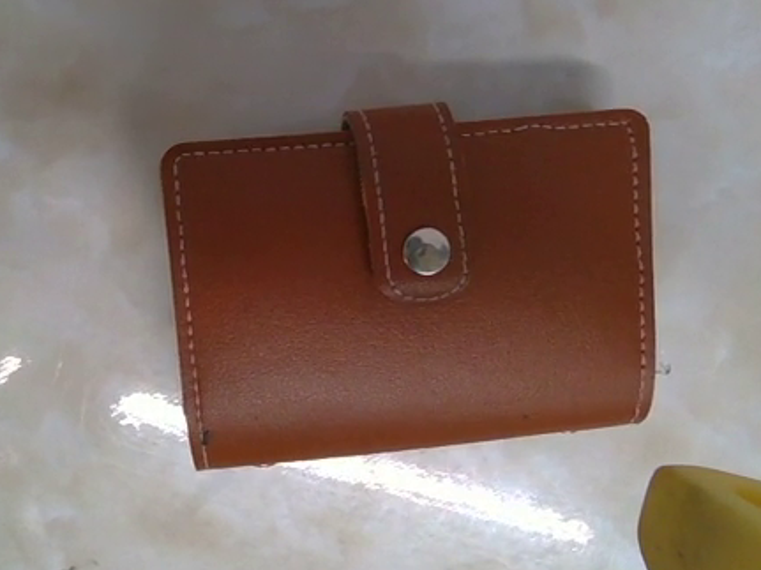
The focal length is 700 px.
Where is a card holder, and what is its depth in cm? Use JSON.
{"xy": [408, 325], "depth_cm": 14.7}
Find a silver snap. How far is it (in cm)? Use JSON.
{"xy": [428, 251], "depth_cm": 14.2}
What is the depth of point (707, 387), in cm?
17.9
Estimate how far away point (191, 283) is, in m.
0.144
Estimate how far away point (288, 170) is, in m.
0.144
